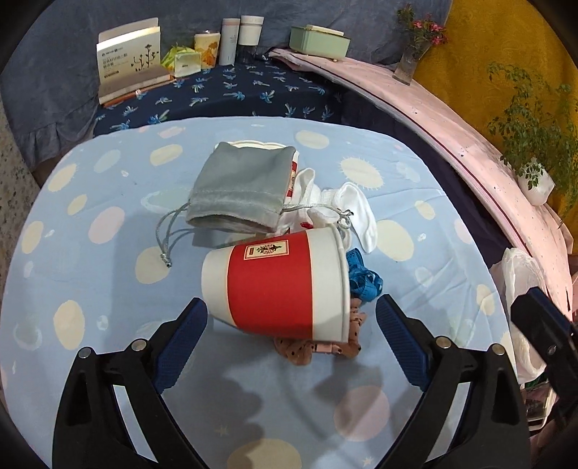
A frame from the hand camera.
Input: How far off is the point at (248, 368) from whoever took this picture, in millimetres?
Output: 129 millimetres
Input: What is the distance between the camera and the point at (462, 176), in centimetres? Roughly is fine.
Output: 35 centimetres
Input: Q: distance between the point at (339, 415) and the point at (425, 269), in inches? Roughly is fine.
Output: 7 inches
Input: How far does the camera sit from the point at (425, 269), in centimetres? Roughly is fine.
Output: 20 centimetres
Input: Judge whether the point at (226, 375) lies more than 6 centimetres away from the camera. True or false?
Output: true
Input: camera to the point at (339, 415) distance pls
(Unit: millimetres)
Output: 117 millimetres
